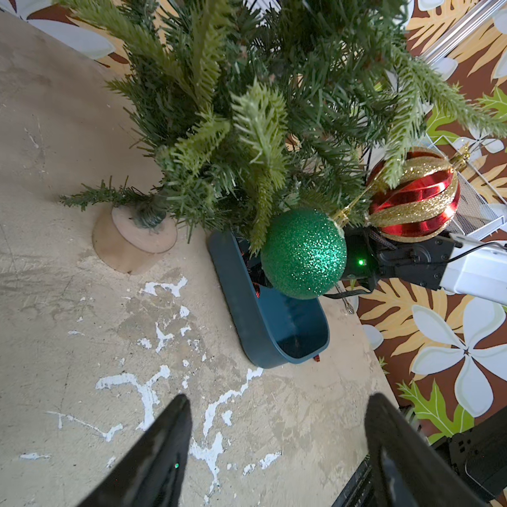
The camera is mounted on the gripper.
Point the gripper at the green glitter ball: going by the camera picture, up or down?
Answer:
up
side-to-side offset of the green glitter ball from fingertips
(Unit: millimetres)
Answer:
right by 13mm
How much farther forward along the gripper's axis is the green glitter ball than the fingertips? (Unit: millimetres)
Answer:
88mm
